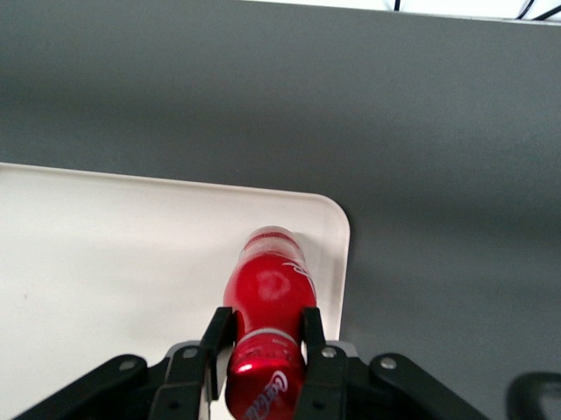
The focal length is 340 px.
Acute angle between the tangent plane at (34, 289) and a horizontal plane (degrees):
0
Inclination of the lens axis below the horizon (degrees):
87
